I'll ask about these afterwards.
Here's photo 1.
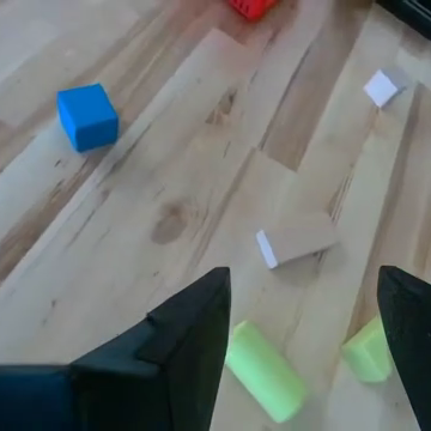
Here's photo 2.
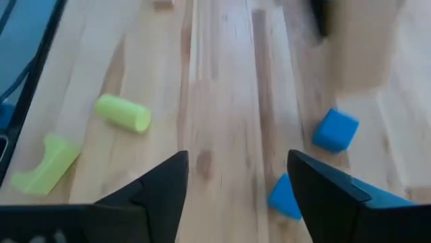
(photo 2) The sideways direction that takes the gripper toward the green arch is left.
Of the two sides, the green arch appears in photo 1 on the right.
